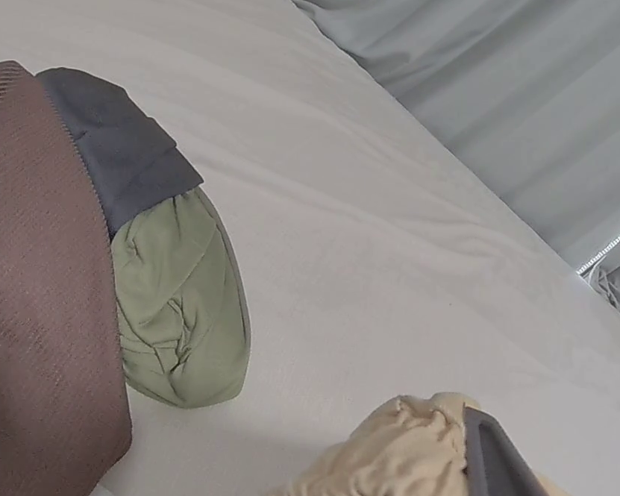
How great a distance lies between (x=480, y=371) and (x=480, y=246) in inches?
12.97

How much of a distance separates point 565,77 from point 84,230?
1119 mm

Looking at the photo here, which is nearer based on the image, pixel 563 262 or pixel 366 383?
pixel 366 383

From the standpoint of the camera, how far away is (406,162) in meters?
0.738

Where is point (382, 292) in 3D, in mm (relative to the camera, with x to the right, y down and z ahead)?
(76, 49, 415)

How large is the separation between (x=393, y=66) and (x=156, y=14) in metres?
0.693

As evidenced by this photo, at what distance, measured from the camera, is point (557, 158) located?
963mm

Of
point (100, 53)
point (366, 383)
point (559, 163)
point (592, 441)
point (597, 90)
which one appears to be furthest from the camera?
point (559, 163)

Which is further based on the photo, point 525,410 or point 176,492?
point 525,410

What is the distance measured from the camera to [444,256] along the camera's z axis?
0.557m

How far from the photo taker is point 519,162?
1.018 metres

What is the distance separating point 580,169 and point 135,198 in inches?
45.80

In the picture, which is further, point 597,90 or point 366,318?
point 597,90

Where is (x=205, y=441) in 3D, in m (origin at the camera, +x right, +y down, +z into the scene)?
(-0.067, 0.114, 0.228)

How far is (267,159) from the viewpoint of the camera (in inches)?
17.69

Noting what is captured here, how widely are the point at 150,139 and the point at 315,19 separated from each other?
91.4 cm

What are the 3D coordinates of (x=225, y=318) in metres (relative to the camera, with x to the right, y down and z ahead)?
(-0.054, 0.044, 0.253)

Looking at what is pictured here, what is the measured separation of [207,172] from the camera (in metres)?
0.374

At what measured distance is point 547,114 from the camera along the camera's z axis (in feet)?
2.993

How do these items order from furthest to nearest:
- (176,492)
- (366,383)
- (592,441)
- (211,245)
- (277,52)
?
(277,52) → (592,441) → (366,383) → (211,245) → (176,492)

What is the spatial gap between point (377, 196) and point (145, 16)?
1.340 feet

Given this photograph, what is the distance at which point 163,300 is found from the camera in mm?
232

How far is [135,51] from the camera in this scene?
415 mm
